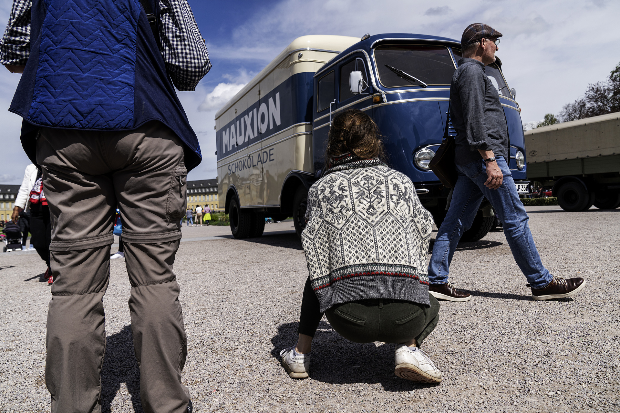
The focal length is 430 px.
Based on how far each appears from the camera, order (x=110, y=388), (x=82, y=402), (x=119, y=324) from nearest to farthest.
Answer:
(x=82, y=402) → (x=110, y=388) → (x=119, y=324)

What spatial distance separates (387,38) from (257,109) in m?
3.60

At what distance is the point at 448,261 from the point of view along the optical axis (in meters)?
3.34

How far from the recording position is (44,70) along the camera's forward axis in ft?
4.91

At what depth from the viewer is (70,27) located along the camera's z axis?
1.50 meters

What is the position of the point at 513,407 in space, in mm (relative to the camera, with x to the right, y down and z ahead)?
(791, 785, 1661)

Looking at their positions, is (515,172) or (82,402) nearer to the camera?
(82,402)

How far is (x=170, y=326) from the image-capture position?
1.58 metres

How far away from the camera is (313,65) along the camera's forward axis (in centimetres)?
677

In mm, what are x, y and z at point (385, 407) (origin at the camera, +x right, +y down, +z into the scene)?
(308, 817, 1733)

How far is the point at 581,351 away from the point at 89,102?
2.49 meters

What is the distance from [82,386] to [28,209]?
4885 mm

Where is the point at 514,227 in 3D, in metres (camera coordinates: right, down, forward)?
(1.50, 0.15, 3.14)

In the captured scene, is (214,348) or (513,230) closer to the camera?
(214,348)

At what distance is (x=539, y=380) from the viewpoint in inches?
73.7

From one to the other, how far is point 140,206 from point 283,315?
70.8 inches

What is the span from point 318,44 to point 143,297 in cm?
608

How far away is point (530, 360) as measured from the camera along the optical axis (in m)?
2.08

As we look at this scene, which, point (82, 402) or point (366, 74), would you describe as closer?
point (82, 402)

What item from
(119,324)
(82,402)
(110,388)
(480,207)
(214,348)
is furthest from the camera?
(480,207)

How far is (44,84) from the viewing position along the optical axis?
1490mm

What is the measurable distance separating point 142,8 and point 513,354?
2315 mm

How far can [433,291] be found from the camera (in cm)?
332
